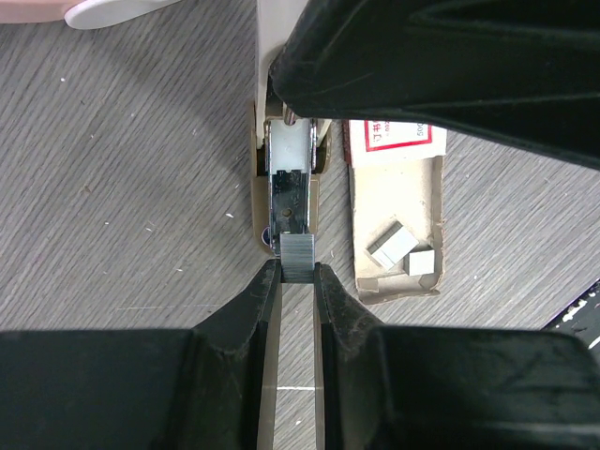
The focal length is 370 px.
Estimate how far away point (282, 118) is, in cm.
11.6
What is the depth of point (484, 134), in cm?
6.1
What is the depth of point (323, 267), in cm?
13.5
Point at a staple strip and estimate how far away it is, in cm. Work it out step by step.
Location: (298, 257)
Opposite edges: (298, 234), (298, 282)
Size in pixels = 282 − 234 = 48 px
Real size ≈ 1.8 cm
Depth = focal length × real size ÷ size in pixels = 370 × 1.8 ÷ 48 = 13.9 cm
